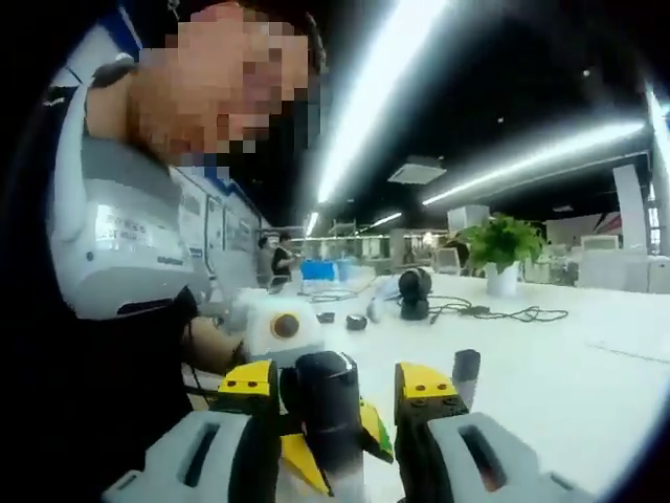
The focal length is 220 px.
Q1. Which is nearer to the camera, would you say: the spot at pixel x=533, y=297 or the spot at pixel x=463, y=115?
A1. spot at pixel x=533, y=297

Q2. Which of these two is further from the camera: the spot at pixel x=491, y=260, the spot at pixel x=415, y=105?
A2. spot at pixel x=415, y=105

Q3. Please report the distance between the lens and the spot at pixel x=516, y=361. [meters] Just the number.
A3. 0.25

Q4. Tell me the distance from the viewpoint to the spot at pixel x=376, y=247. [meters] Just the number.
A4. 5.81

Q5. How far do you reckon the spot at pixel x=516, y=361 is from the spot at pixel x=491, y=260 (meters)? Just the number.
A5. 0.53

Q6. Please report the distance between the lens and the spot at pixel x=208, y=179. [meters] Just the number.
A6. 2.50

